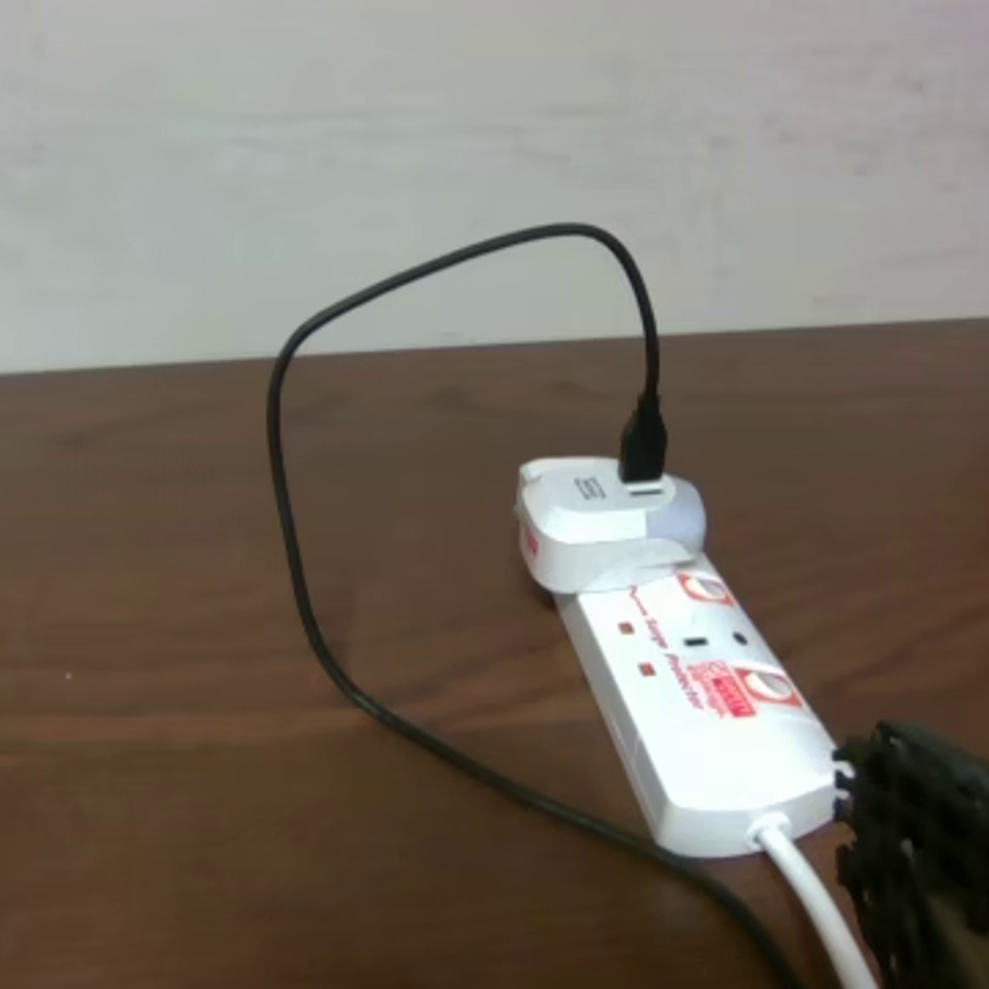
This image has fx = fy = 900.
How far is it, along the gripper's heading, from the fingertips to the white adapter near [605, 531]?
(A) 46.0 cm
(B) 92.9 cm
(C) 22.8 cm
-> (C)
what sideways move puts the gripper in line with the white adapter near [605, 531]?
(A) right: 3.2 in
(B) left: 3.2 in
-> (A)
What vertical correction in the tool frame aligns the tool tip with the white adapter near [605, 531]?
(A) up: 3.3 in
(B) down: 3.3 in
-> (B)
